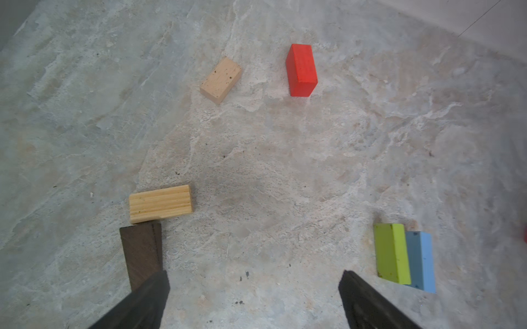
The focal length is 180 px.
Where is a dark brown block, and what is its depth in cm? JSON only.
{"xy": [140, 237], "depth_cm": 17.7}
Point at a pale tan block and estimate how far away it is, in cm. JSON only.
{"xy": [218, 84], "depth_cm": 24.2}
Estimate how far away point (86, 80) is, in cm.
23.1
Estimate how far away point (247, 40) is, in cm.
28.6
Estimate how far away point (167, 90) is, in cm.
24.5
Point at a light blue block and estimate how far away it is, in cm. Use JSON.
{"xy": [418, 239], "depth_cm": 21.8}
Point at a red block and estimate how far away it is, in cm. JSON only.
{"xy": [302, 78], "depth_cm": 24.7}
